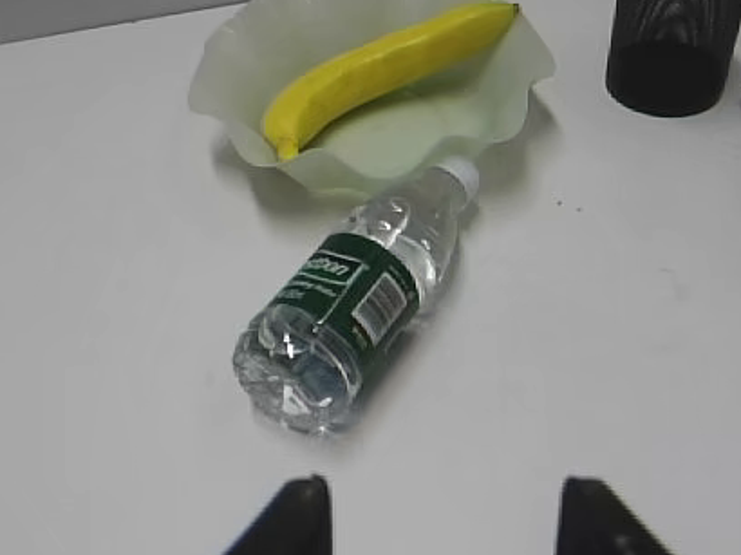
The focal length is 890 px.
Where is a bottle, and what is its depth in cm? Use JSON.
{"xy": [356, 301], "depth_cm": 39.2}
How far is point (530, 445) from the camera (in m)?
0.408
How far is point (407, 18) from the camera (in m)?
0.602
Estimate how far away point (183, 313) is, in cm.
47.0
